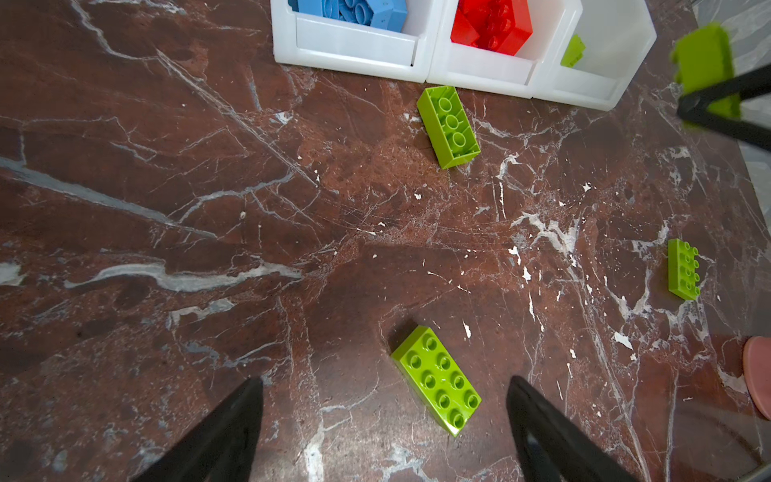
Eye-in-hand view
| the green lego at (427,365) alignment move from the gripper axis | right: 0.031 meters, down: 0.068 meters |
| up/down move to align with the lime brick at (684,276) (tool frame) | down: 0.092 meters |
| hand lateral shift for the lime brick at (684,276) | right: 0.359 meters |
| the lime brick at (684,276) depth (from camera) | 0.320 meters |
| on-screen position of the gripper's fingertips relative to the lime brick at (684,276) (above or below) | below |
